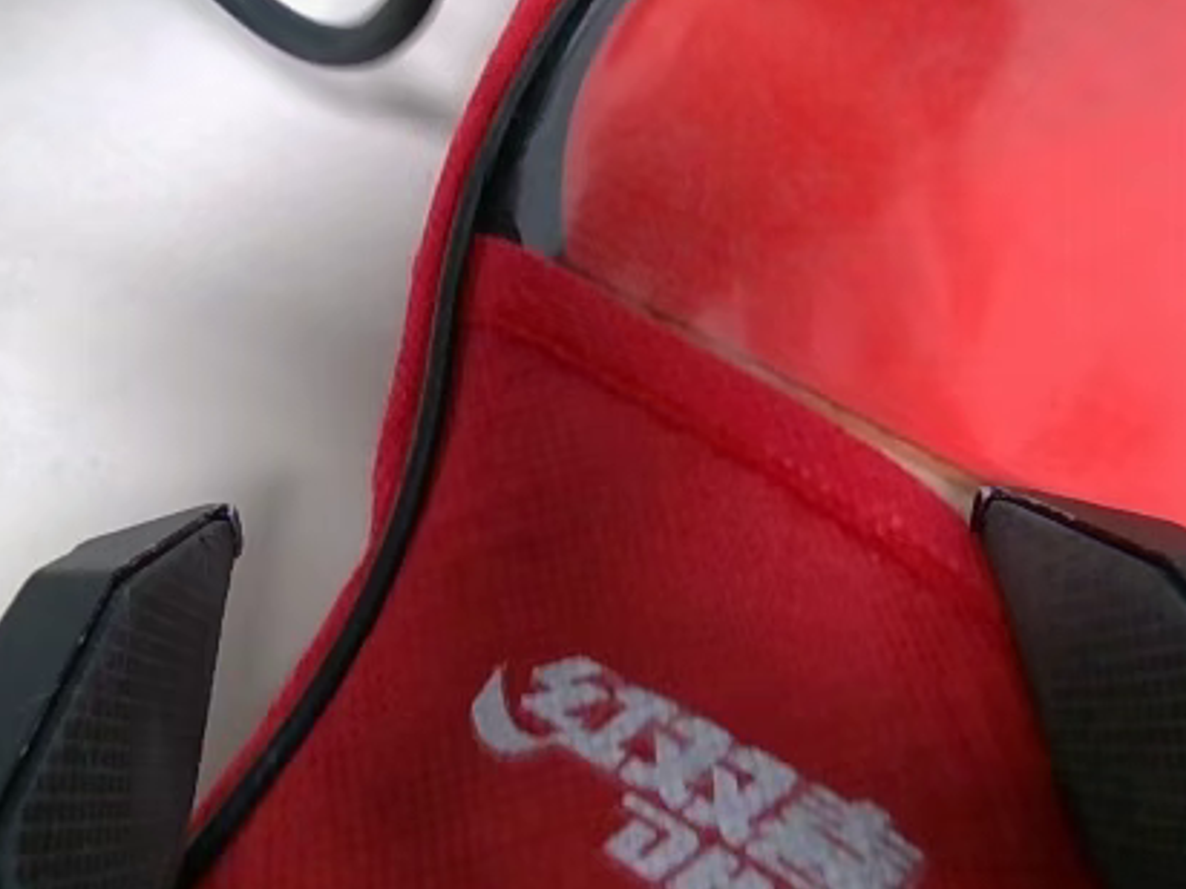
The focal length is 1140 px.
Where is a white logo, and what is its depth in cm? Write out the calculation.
Location: (790, 870)
Endpoints: (638, 875), (735, 743)
Apparent size = sqrt((735 - 638)**2 + (875 - 743)**2) = 164 px
Real size ~ 1.3 cm
Distance = focal length * real size / apparent size = 1140 * 1.3 / 164 = 9.0 cm
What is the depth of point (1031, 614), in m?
0.092
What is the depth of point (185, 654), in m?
0.088
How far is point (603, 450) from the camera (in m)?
0.103
